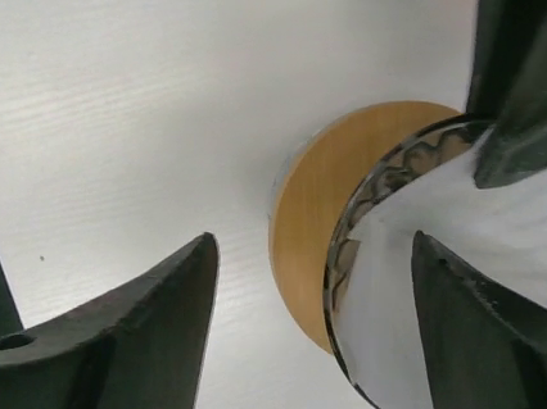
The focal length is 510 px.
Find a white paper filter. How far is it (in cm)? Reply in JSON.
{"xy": [546, 235], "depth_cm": 16.7}
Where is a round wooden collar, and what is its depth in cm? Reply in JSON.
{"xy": [325, 173], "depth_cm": 21.0}
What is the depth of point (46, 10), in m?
0.263
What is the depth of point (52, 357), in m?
0.064
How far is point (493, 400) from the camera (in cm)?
8.3
